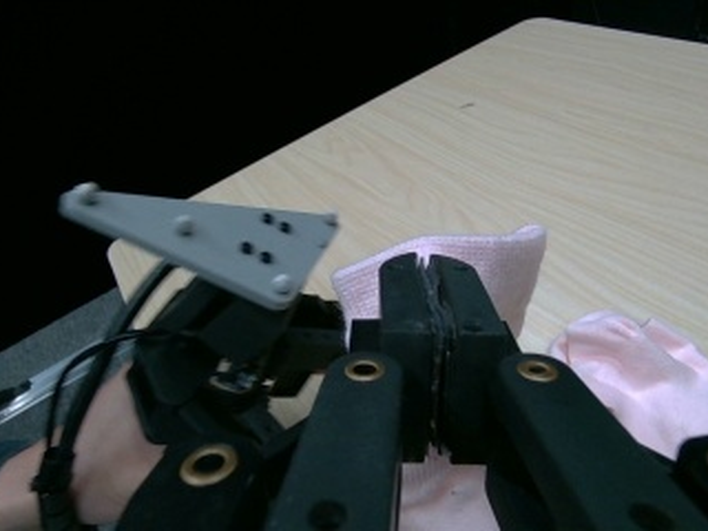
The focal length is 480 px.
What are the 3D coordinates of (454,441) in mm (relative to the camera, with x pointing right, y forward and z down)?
(16, 77, 29)

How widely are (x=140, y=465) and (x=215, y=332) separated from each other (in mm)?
65

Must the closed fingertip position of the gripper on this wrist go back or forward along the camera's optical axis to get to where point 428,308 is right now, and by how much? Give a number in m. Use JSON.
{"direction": "back", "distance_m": 0.027}

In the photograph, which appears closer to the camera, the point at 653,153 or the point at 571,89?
the point at 653,153

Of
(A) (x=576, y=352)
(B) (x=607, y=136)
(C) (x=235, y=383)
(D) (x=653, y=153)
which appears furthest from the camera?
(B) (x=607, y=136)

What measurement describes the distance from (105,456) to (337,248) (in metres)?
0.23

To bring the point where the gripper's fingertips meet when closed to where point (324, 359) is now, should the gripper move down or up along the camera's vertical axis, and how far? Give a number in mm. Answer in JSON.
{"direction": "down", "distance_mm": 36}

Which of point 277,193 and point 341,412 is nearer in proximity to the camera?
point 341,412

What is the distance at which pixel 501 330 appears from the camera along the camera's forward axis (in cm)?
7.3

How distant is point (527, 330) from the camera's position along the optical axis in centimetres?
28.3

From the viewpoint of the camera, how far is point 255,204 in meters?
0.46

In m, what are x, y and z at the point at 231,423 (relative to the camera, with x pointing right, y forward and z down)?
(-0.045, 0.180, 0.058)

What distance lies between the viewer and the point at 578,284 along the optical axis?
29.8cm

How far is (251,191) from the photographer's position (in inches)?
18.90

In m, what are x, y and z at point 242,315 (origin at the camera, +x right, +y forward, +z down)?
(-0.041, 0.180, 0.018)

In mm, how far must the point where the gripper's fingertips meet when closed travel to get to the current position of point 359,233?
281

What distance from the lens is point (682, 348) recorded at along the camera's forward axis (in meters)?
0.24

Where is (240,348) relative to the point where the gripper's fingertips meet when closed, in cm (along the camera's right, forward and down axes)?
(-5.8, 7.1, 2.5)

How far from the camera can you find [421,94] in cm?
53.8

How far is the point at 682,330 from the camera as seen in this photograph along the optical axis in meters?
0.26

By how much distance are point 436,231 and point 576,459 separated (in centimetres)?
32.5

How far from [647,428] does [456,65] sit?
1.558ft

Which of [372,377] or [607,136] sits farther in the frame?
[607,136]

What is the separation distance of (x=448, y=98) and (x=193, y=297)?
0.43m

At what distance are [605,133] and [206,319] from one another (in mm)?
377

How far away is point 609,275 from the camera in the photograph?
0.972 ft

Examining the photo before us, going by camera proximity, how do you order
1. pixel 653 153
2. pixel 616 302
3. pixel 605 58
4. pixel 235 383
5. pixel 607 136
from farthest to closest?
pixel 605 58 → pixel 607 136 → pixel 653 153 → pixel 616 302 → pixel 235 383
